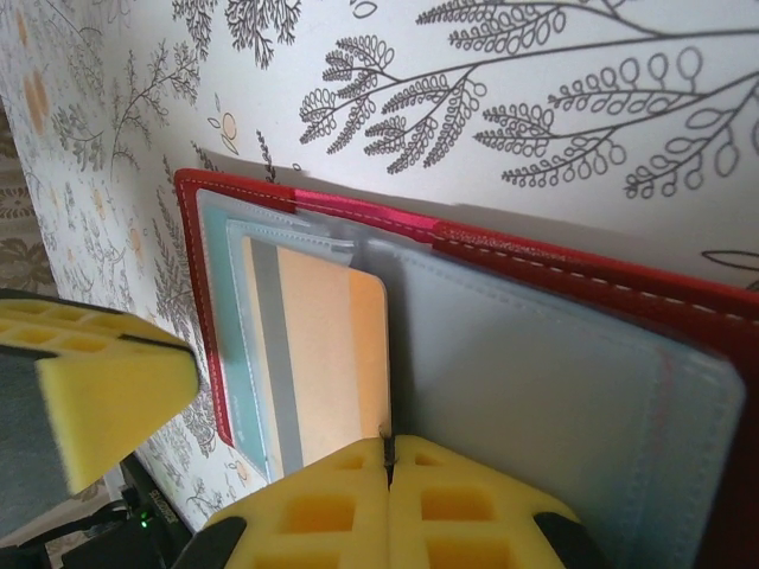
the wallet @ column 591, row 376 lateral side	right
